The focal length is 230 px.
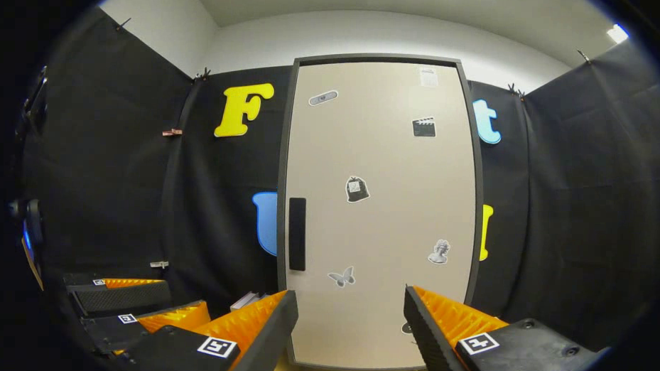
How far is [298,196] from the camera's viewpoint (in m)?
0.379

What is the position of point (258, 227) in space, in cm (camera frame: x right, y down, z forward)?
(-28.4, 18.4, 85.5)

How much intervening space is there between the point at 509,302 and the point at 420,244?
3.226ft

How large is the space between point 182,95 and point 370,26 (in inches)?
44.59

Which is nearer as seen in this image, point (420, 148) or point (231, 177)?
point (420, 148)

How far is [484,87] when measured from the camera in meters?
0.859

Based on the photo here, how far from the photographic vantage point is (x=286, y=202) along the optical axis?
38.1 cm

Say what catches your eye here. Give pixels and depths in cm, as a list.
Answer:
- cabinet (379, 211): 34.6 cm
- black handle (296, 234): 36.0 cm

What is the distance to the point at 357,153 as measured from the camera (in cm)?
36.7

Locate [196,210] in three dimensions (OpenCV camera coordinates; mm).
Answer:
(-590, 119, 878)

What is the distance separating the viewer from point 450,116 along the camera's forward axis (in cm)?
33.4

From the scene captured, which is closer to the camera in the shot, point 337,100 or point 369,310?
point 369,310

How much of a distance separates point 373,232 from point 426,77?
1.088ft

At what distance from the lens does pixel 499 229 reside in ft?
2.560

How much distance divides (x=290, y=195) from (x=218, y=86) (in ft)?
3.152

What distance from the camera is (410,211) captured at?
335 millimetres

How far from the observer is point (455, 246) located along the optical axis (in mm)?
309

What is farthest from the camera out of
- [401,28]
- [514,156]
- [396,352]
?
[401,28]
